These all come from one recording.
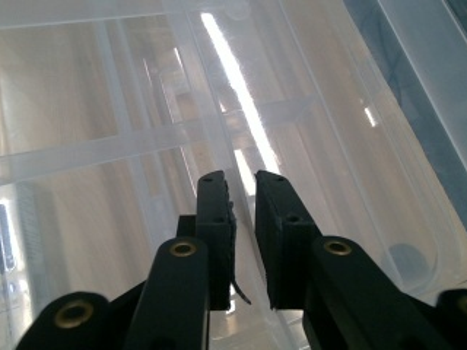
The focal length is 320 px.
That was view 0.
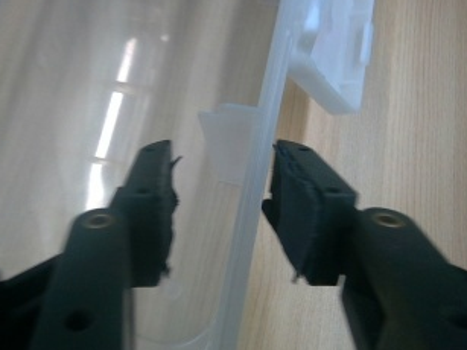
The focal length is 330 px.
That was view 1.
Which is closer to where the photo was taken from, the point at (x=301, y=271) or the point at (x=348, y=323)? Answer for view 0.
the point at (x=348, y=323)
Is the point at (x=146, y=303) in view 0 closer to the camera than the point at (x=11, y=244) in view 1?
yes
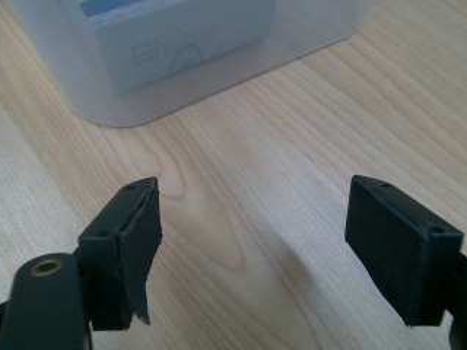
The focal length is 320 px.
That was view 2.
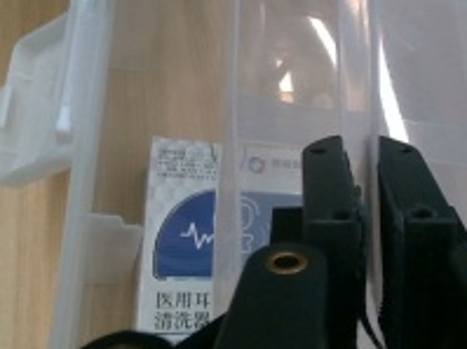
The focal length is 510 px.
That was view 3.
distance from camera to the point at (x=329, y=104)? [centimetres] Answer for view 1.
approximately 15.3 cm
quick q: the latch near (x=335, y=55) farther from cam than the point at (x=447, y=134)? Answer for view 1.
no
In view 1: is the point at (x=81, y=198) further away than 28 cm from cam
no
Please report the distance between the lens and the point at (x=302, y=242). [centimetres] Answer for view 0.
approximately 7.8 cm
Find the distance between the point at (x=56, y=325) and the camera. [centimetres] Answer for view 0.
approximately 5.0 cm
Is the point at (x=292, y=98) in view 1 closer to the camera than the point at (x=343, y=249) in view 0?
no
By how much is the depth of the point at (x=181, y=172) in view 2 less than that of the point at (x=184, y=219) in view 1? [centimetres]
5.8 cm
